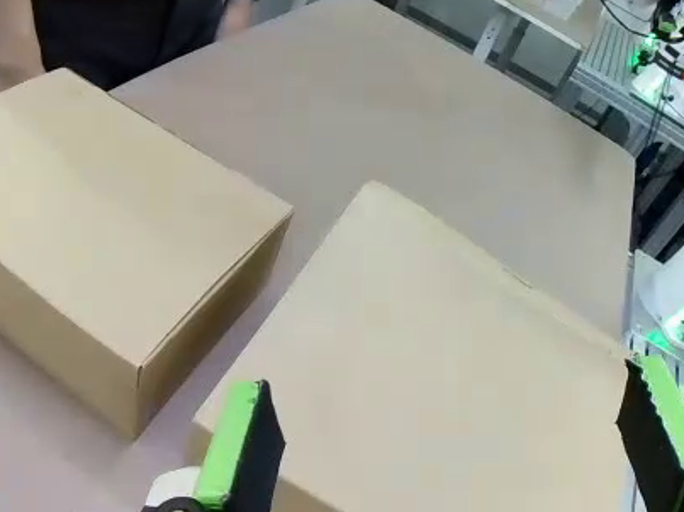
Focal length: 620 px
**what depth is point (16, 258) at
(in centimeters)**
35.6 cm.

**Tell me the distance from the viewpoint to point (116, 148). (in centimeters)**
46.2 cm.

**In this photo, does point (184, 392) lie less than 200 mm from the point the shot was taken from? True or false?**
False.

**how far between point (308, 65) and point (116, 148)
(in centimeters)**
48.1 cm.

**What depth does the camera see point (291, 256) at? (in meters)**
0.564 m.

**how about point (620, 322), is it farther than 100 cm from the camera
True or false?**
False.

